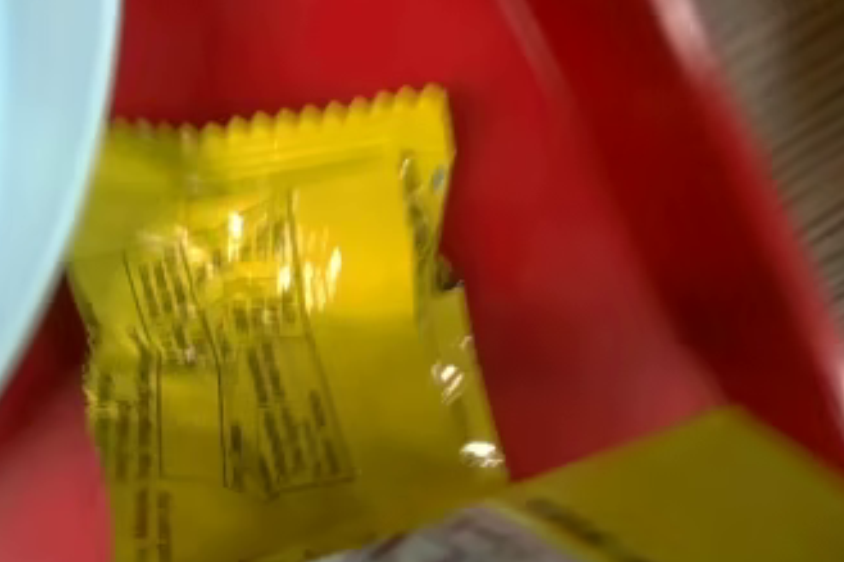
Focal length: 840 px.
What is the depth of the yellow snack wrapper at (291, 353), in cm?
9.6
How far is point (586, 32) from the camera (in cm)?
11.0
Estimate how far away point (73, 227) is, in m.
0.09
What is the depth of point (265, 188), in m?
0.10
